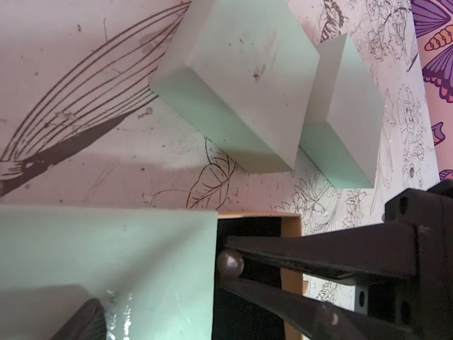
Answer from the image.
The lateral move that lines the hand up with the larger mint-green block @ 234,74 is 0.5 in right.
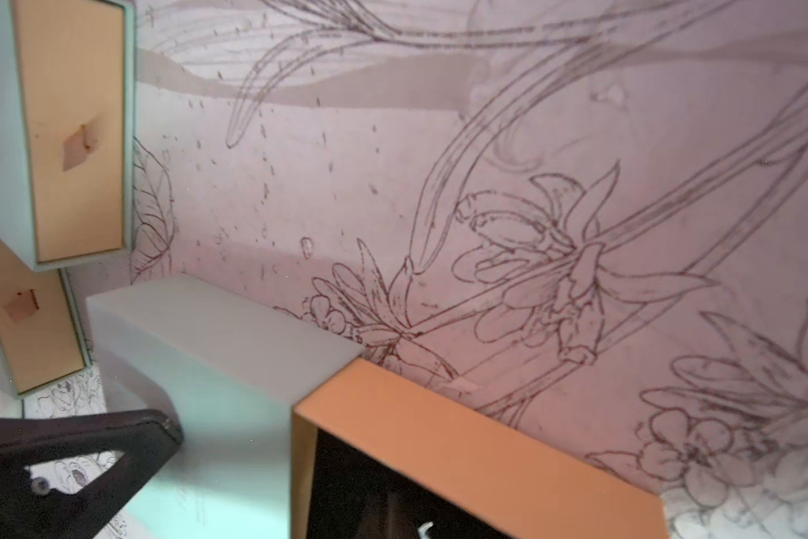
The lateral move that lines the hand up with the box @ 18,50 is 4.3 in left.
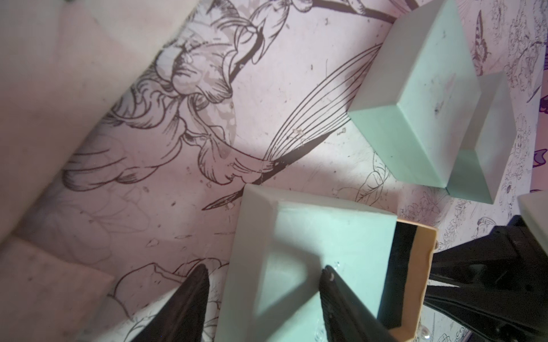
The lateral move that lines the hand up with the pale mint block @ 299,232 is 0.6 in right.
